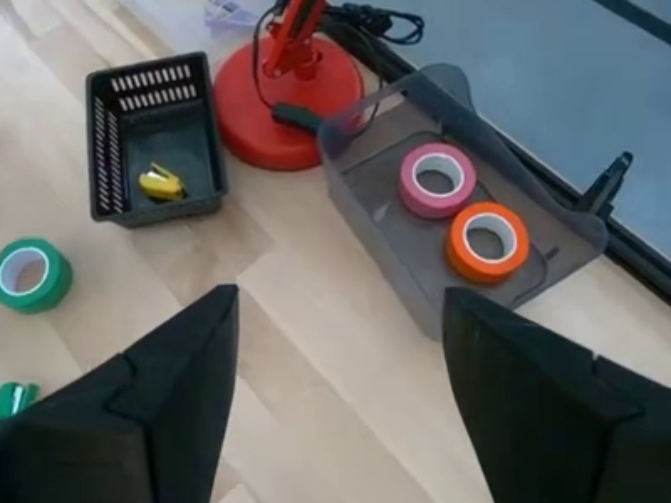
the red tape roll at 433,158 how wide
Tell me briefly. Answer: It measures about 6.3 centimetres.
